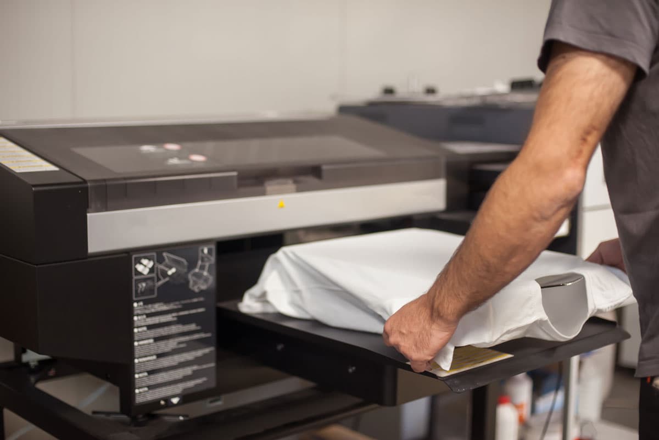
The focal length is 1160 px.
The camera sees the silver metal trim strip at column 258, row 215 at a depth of 1.85 m.
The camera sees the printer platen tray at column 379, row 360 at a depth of 1.56 m.
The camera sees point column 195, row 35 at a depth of 2.49 m.
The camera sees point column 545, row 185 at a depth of 1.41 m.
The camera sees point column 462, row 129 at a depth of 2.59 m.
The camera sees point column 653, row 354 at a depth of 1.50 m.
